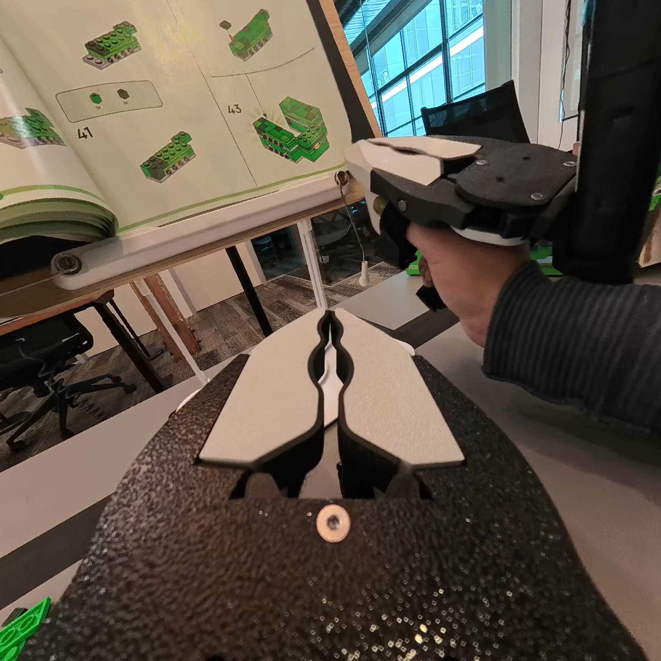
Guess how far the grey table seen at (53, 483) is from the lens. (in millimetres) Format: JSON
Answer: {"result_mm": 257}
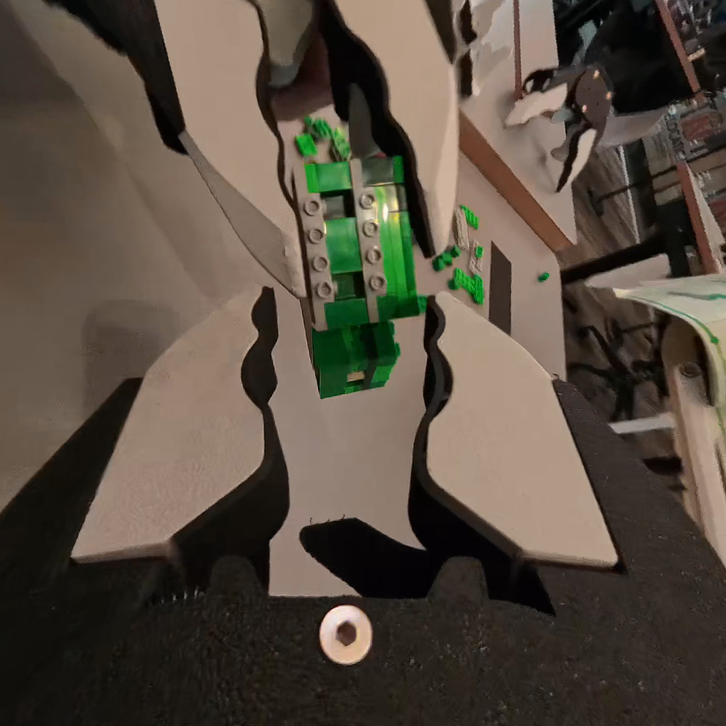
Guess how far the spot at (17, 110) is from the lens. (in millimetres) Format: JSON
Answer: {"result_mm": 206}
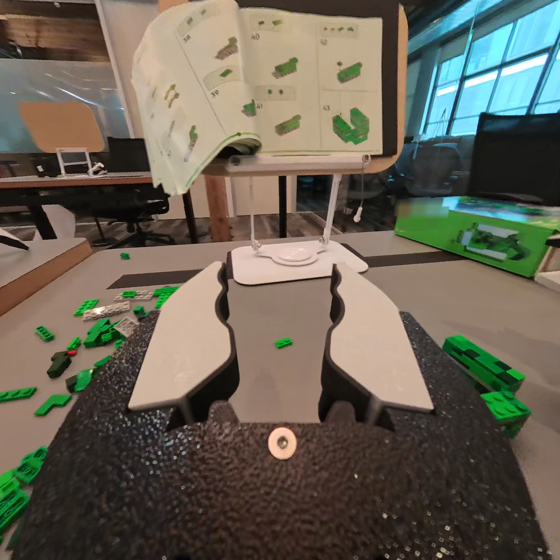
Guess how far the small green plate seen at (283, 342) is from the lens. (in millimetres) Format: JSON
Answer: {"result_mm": 238}
